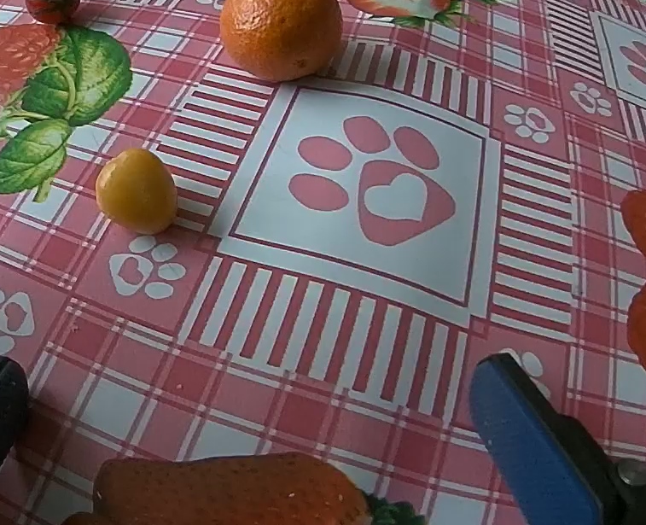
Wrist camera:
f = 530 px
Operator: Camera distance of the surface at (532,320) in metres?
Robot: 0.133 meters
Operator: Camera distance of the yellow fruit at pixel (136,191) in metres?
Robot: 0.121 meters
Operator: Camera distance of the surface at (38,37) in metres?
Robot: 0.171 meters
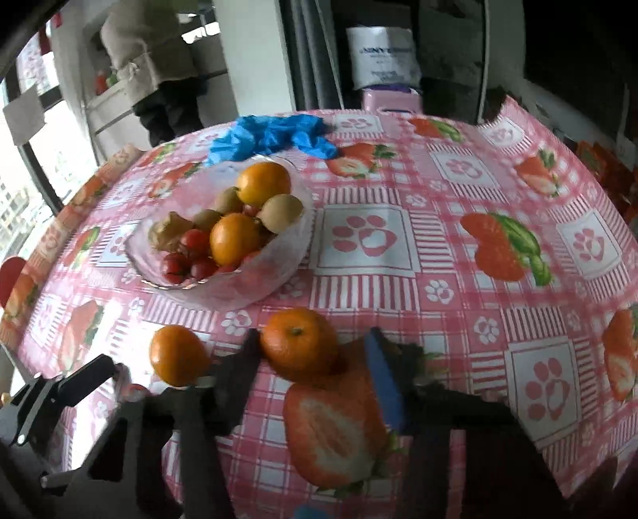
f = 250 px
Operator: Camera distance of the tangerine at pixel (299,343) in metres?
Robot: 0.105 meters
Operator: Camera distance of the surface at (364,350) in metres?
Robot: 0.126 meters
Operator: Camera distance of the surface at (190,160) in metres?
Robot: 0.323 meters
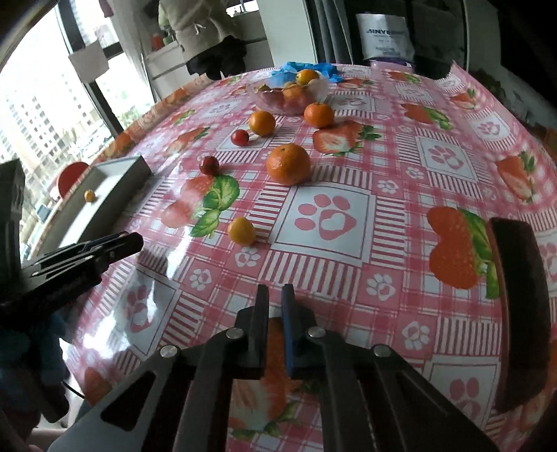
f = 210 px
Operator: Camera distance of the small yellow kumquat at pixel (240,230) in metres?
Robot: 0.156 meters
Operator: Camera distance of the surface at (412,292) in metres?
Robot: 0.116 meters
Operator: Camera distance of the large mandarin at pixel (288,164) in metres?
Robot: 0.170 meters
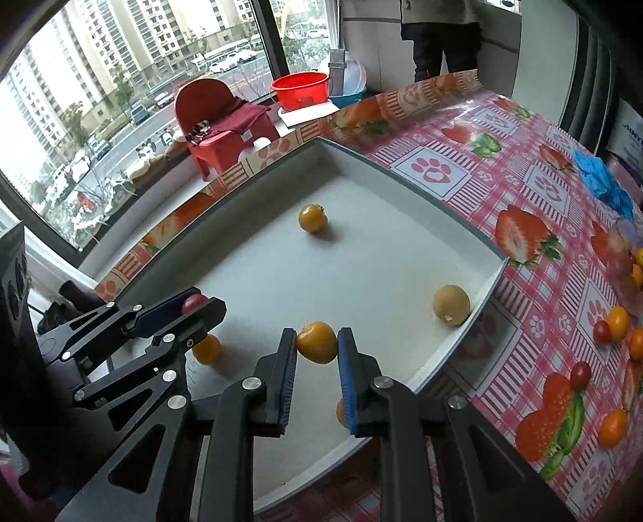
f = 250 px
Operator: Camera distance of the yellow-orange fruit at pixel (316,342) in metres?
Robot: 0.109 meters
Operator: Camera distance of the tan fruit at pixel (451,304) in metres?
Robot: 0.143 meters
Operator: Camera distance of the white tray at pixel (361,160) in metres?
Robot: 0.204 meters
